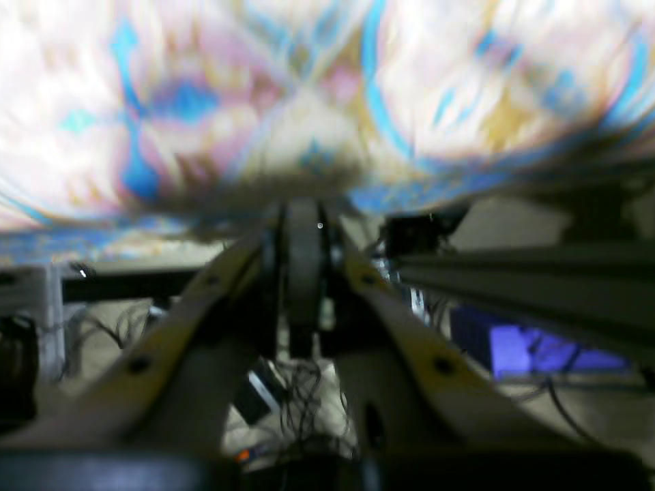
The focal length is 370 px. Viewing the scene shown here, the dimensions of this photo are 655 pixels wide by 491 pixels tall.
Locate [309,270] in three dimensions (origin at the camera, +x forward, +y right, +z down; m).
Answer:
(0.093, -0.005, 0.006)

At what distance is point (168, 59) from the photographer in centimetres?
11.6

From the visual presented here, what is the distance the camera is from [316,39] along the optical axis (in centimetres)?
11.6

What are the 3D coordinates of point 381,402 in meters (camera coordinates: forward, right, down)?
(0.074, 0.011, 0.031)

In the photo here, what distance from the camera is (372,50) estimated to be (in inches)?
4.69

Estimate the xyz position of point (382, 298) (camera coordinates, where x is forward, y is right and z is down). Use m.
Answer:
(0.081, 0.012, 0.011)

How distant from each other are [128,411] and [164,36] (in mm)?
112

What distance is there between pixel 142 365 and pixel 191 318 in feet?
0.045

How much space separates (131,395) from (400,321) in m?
0.050

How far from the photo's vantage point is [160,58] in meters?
0.116

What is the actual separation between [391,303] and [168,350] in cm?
4.5

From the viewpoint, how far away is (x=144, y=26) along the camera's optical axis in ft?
0.371

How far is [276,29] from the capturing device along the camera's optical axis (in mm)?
114

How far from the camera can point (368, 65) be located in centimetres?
12.1

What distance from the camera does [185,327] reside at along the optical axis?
7.0 cm

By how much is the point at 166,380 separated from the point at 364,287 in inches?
1.79

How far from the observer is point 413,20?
0.377ft
